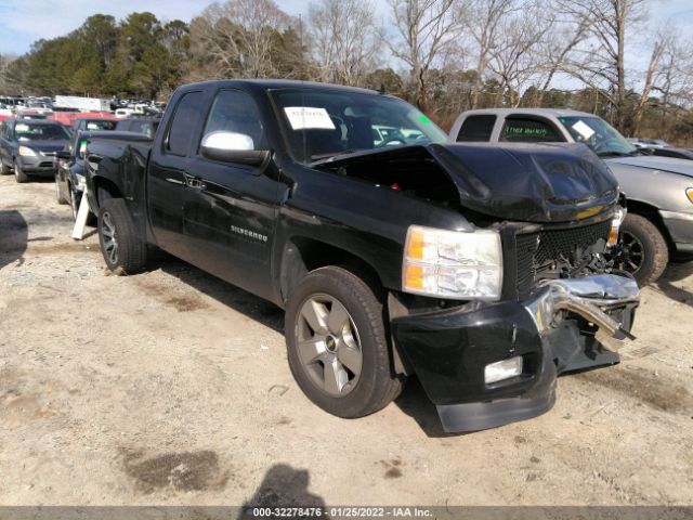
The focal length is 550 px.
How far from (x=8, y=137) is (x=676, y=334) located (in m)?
16.5

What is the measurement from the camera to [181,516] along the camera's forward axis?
7.88ft

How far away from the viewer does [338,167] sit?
308 cm

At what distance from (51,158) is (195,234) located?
1149 centimetres

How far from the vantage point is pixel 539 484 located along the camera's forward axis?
2635 millimetres

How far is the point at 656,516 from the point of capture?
96.8 inches

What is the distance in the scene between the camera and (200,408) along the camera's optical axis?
10.7ft

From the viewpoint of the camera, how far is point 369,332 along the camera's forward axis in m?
2.78

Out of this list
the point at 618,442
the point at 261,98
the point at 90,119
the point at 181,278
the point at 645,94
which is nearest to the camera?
the point at 618,442

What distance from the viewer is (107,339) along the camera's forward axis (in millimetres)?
4207

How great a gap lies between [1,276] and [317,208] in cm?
447

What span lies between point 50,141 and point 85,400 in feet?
45.2

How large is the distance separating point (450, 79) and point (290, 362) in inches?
1319

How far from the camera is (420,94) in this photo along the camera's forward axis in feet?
102

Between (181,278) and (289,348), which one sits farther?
(181,278)

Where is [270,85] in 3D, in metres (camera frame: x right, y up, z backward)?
(-0.54, 1.23, -3.82)

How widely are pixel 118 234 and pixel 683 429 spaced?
16.3 feet

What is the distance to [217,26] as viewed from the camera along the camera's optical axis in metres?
54.3

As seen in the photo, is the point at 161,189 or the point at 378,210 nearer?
the point at 378,210

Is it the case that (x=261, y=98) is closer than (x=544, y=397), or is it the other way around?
(x=544, y=397)

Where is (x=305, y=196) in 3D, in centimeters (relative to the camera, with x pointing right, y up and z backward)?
(-23, 36, -312)

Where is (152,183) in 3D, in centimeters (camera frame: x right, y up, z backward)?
(-166, 65, -466)

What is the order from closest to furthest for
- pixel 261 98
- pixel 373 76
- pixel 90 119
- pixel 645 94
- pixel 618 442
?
pixel 618 442
pixel 261 98
pixel 90 119
pixel 645 94
pixel 373 76
